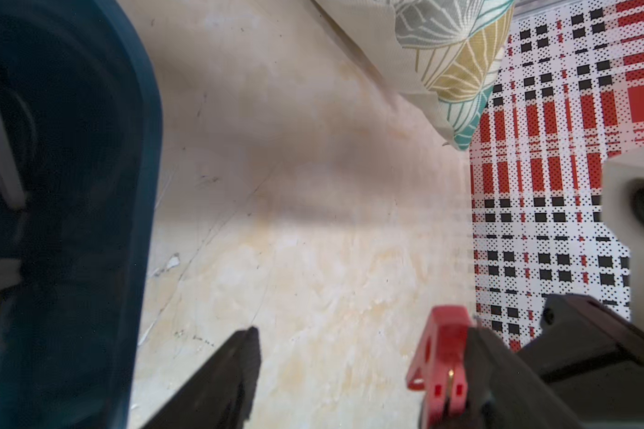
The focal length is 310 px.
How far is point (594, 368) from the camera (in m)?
0.114
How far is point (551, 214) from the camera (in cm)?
65.4
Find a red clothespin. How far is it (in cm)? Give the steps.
Pixel: (437, 374)
Edges: (432, 425), (444, 305)
Size in pixels = sqrt((444 - 432)^2 + (425 - 305)^2) = 121 px
Actual size ≈ 3.9 cm
Distance = focal length * actual size / size in pixels = 310 * 3.9 / 121 = 10.0 cm
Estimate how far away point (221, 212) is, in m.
0.187
